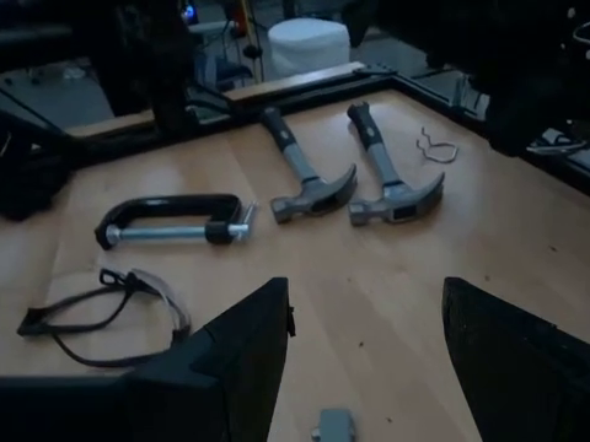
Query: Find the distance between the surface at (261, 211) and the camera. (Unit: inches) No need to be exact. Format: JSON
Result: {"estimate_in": 17}
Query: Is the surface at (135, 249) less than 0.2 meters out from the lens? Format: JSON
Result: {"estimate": false}
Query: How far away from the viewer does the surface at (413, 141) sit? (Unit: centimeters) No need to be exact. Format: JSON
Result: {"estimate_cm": 52}
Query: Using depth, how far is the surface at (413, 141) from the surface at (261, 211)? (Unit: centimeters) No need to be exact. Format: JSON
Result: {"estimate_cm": 23}
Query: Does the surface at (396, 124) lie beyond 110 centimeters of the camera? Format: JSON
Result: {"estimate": false}
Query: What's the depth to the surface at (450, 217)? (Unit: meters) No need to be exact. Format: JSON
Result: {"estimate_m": 0.38}
